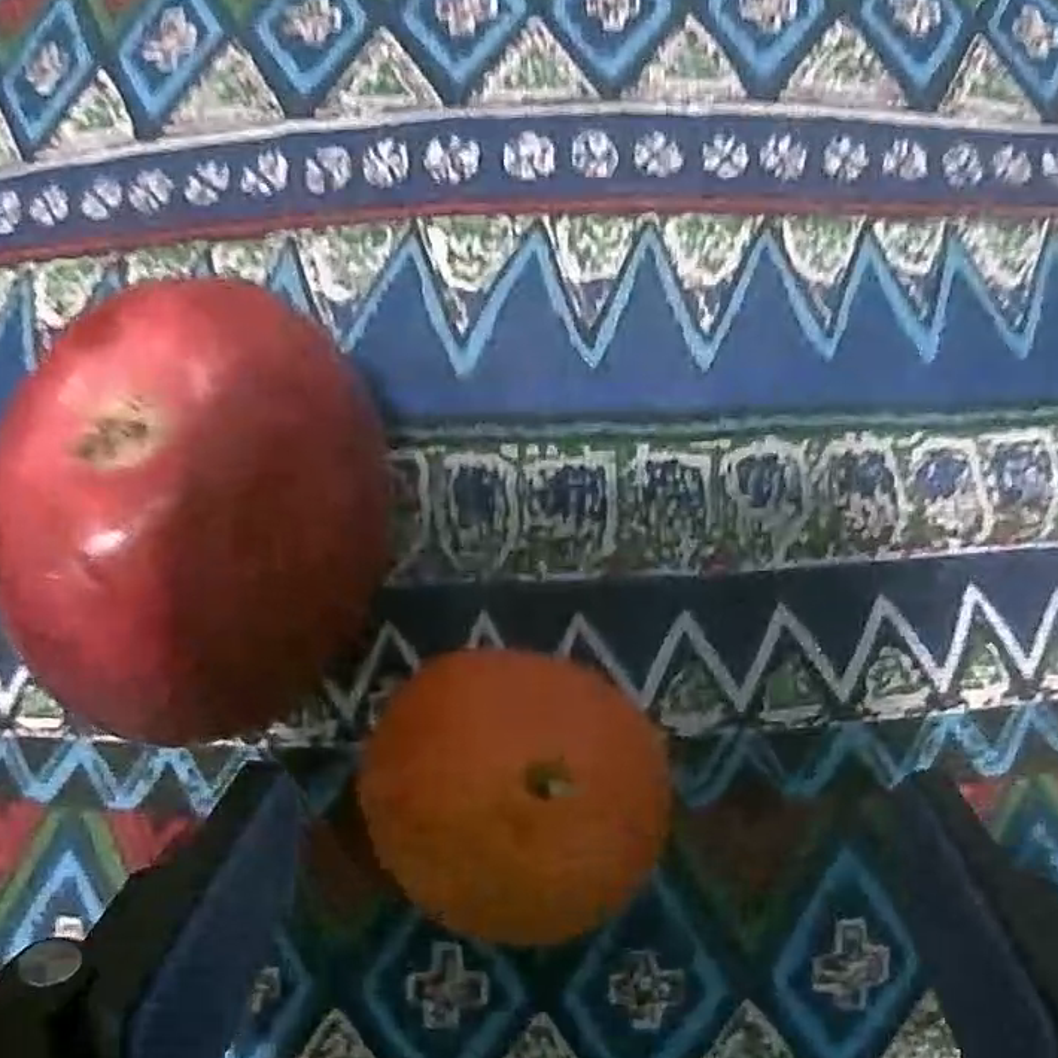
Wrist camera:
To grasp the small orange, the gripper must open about 43 mm.
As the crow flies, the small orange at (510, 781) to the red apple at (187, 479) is 58 mm.
